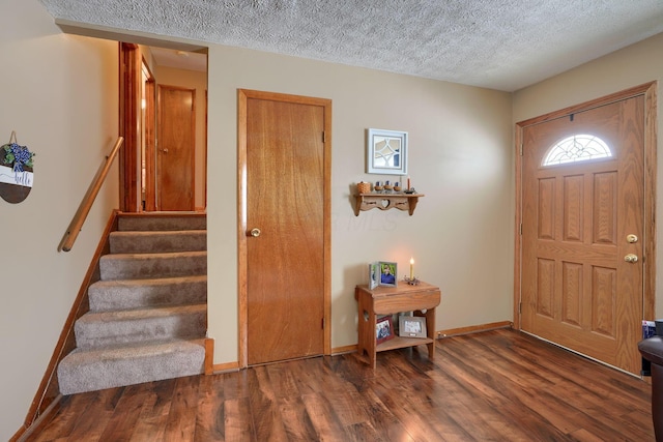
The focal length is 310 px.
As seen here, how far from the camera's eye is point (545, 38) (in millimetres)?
2166

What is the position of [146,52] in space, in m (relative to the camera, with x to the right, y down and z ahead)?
(-2.30, -2.10, 3.87)

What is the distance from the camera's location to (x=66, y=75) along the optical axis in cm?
214

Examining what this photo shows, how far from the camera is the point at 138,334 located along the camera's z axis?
2.31 metres

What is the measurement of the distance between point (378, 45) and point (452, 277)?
7.03ft

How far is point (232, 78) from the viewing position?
2320mm

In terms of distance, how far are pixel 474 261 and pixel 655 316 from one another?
127 cm

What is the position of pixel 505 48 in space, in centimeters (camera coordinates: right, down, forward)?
(128, -128, 230)

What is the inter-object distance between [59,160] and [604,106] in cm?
398

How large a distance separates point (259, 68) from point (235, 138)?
0.57m

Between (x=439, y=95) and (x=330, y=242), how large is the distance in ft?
5.70

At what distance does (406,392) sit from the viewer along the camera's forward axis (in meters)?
2.06

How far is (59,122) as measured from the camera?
2051 mm

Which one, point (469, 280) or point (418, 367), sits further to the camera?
point (469, 280)

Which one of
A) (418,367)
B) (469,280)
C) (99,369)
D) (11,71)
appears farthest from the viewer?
(469,280)

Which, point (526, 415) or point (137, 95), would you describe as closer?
point (526, 415)

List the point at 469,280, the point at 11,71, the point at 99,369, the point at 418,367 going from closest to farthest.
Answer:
1. the point at 11,71
2. the point at 99,369
3. the point at 418,367
4. the point at 469,280

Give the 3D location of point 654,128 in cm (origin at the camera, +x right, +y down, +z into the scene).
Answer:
(224, -64, 217)

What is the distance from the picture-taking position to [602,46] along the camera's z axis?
7.45 feet

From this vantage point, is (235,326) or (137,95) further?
(137,95)

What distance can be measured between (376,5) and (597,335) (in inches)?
116

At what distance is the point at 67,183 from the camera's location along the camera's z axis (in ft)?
7.07

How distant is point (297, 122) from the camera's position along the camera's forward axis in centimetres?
249
